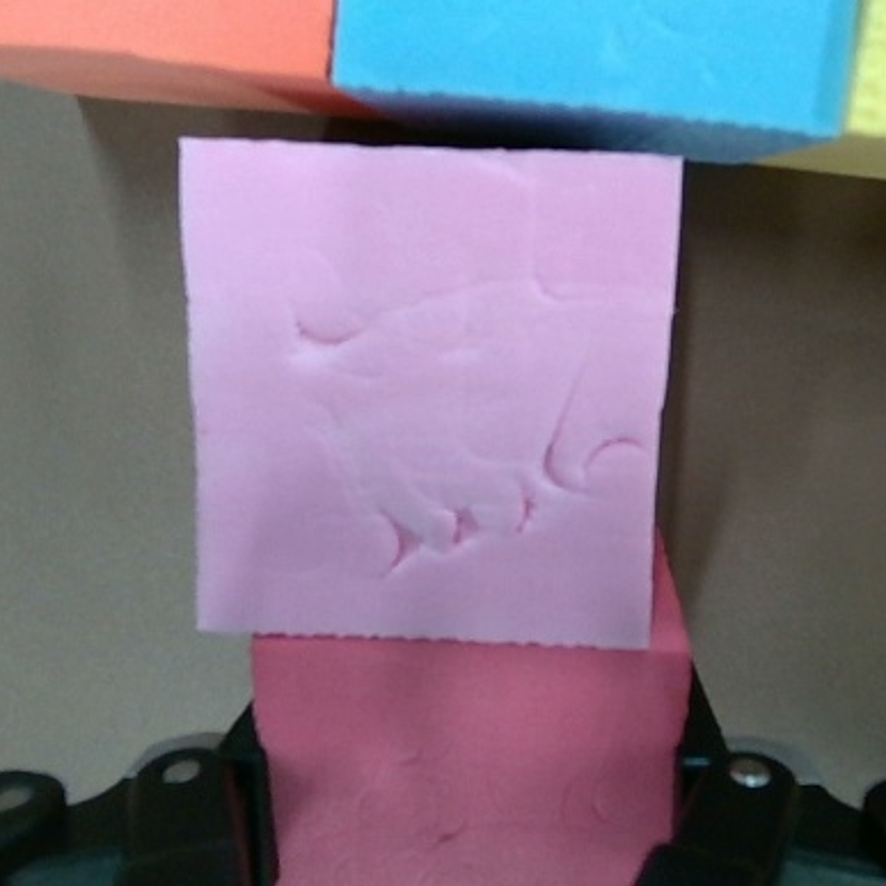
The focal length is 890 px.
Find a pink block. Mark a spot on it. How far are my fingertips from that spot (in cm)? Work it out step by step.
Where the fingertips would meet: pixel (487, 720), depth ~ 16.4 cm
Pink block: pixel (431, 328), depth ~ 10.1 cm
Ahead = object depth - fingertip depth = 10.1 - 16.4 = -6.3 cm
Right of the fingertips ~ -0.2 cm
Down from the fingertips ~ -6.9 cm
Straight-line distance = sqrt(ahead**2 + right**2 + down**2) = sqrt((-6.3)**2 + (-0.2)**2 + (-6.9)**2) = 9.3 cm
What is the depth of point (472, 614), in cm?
10.9
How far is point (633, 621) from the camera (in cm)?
10.9
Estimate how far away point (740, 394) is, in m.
0.168
